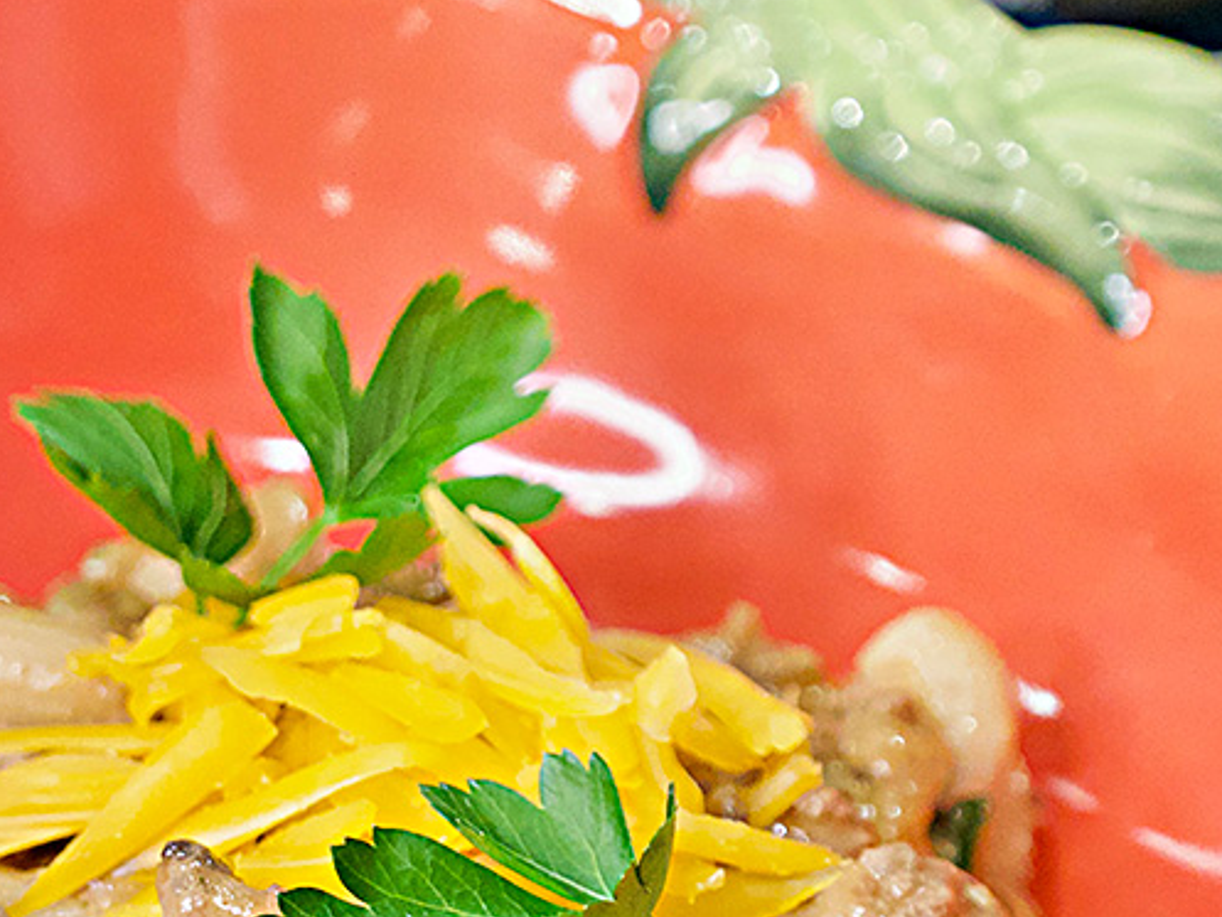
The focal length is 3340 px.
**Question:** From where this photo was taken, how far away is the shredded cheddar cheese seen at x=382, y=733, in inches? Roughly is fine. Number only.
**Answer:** 10

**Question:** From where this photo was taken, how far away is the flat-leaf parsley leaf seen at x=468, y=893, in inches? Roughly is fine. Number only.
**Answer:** 9

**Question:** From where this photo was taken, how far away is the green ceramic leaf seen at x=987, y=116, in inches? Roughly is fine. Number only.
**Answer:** 13

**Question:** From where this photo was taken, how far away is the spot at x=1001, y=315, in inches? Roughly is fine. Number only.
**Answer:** 12

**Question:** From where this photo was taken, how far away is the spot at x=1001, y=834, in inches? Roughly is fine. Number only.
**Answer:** 11

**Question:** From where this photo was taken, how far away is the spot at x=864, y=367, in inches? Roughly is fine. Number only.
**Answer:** 13

